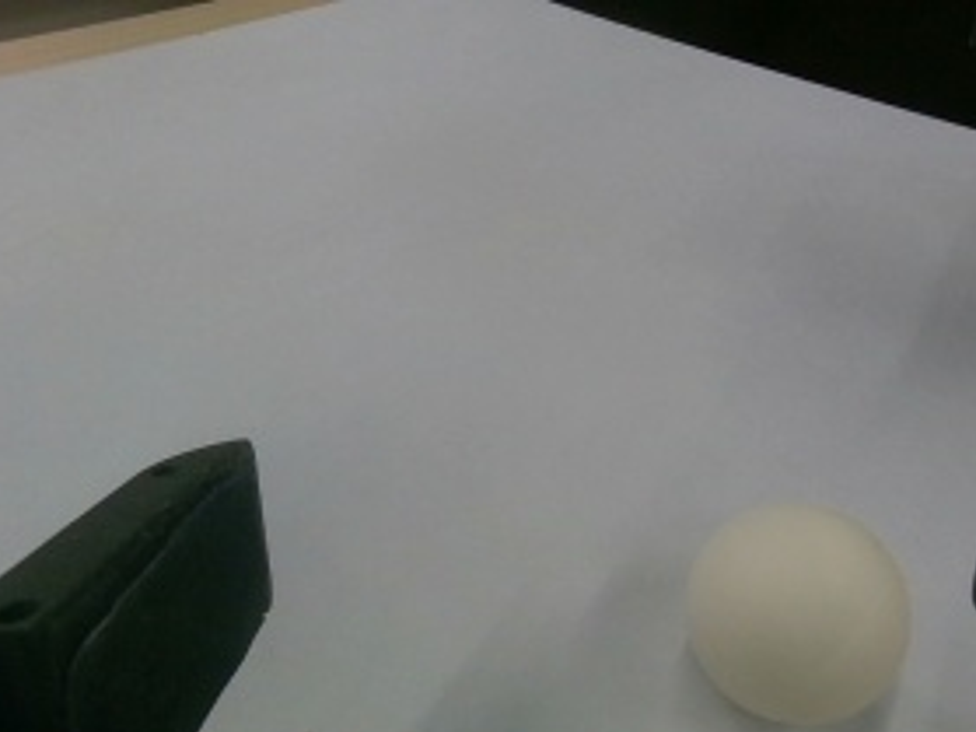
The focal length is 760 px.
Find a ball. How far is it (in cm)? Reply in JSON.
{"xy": [799, 614], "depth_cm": 13.5}
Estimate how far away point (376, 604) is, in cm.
16.0
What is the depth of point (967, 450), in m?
0.216
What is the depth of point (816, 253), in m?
0.283
